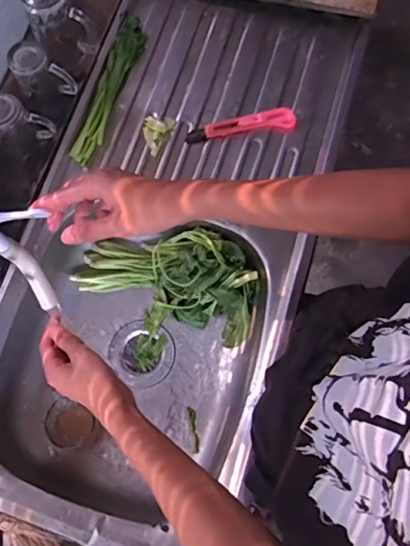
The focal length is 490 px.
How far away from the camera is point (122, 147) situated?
793 millimetres

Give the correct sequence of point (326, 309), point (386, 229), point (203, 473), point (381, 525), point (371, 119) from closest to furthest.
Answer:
point (381, 525) < point (386, 229) < point (203, 473) < point (326, 309) < point (371, 119)

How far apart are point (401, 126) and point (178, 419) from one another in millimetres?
1360

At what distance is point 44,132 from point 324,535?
0.655m

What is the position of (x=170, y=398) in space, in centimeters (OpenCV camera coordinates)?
(-5.6, 20.4, 81.4)

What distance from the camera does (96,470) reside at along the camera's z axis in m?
0.765

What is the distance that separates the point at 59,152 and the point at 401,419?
2.076ft

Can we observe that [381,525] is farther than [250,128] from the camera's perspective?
No

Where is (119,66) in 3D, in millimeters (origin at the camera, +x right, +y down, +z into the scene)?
(-142, -342, 796)

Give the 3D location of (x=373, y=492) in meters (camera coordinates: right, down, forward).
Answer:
(0.122, 0.158, 0.366)

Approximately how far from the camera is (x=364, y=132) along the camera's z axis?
1686mm

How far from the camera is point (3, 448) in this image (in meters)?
0.751

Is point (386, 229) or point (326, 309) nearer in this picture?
point (386, 229)

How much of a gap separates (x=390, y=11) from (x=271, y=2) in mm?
1291

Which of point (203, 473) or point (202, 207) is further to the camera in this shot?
point (203, 473)

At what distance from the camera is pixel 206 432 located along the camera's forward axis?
0.790 metres

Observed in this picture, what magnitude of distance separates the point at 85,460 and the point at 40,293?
1.033 feet

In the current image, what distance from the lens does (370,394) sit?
0.377 m

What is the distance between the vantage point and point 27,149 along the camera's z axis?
0.762 meters

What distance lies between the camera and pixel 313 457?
453 mm

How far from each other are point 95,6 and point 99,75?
139mm

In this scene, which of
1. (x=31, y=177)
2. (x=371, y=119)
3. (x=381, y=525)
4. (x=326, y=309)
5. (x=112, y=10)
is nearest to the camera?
(x=381, y=525)

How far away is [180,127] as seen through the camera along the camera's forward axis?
2.587 feet
